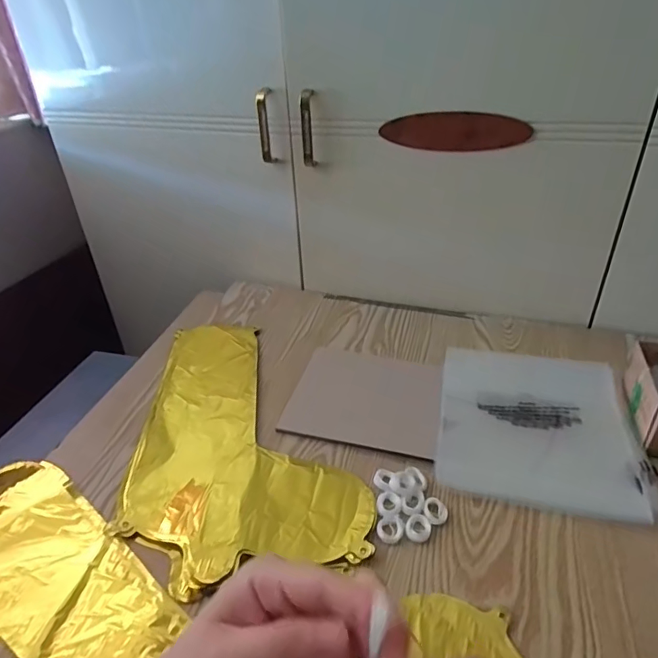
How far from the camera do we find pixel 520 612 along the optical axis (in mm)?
411

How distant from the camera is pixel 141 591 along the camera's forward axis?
0.44 m

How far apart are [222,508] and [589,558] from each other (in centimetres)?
34.8

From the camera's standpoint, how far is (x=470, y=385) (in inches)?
24.56

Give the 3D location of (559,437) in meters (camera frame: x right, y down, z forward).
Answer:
(0.261, 0.122, 0.559)

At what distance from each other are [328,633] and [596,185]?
66.8cm

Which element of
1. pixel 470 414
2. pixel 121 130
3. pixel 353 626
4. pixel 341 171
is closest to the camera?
pixel 353 626

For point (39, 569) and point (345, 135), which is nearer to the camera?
point (39, 569)

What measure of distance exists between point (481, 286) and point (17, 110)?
1061mm

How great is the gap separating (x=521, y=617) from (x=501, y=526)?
86 millimetres

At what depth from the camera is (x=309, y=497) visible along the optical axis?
0.51 metres

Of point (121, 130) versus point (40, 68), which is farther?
point (40, 68)

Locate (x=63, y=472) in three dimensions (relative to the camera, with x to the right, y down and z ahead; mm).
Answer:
(-293, 159, 545)

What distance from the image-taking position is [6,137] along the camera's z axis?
3.368ft

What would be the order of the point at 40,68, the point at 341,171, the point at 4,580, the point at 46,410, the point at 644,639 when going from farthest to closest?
the point at 40,68
the point at 341,171
the point at 46,410
the point at 4,580
the point at 644,639

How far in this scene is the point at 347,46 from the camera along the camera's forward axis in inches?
26.14

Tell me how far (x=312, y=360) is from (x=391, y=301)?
0.20 meters

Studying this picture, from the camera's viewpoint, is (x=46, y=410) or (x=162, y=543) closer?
(x=162, y=543)

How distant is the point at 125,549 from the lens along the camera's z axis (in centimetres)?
47.1

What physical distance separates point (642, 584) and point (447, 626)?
0.18m

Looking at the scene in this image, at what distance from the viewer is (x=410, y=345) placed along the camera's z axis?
28.72 inches

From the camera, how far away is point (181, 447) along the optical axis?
1.861ft

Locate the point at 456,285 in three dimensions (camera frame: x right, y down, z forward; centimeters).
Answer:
(20.1, -6.9, 77.6)
